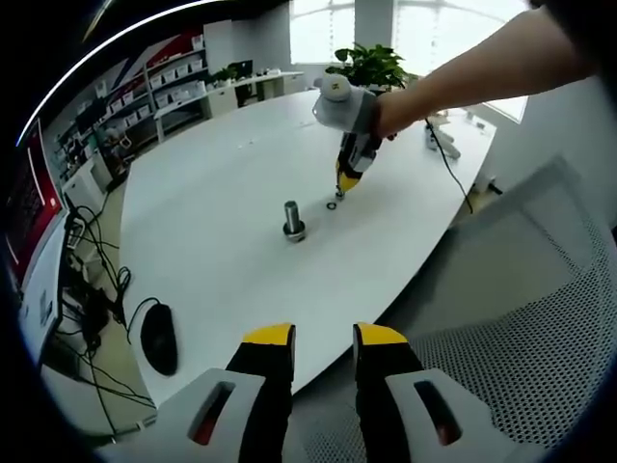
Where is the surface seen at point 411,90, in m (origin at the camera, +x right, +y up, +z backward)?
(0.120, 0.191, -0.200)

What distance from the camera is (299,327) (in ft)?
0.80

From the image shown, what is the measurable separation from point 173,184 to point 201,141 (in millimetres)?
311

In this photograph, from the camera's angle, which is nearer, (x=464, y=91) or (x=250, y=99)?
(x=464, y=91)

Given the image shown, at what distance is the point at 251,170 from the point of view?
1.568 ft

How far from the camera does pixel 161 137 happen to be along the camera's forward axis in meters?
2.81

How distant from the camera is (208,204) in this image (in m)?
0.40

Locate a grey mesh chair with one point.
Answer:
(521,328)

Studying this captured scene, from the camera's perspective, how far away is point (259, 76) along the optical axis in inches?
106.24

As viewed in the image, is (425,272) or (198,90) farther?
(198,90)

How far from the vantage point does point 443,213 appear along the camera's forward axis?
1.221 ft

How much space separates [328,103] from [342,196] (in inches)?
8.13

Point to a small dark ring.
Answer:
(332, 205)

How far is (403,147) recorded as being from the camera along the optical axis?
56.5 centimetres

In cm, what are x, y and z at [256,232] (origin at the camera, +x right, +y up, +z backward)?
(-11.1, 0.4, -34.4)

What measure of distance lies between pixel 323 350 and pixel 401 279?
0.15 metres

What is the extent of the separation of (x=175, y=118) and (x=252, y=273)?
5315 millimetres

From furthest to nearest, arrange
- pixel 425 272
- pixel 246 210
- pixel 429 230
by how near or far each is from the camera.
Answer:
pixel 246 210, pixel 429 230, pixel 425 272

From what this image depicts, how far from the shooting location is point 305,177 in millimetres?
445
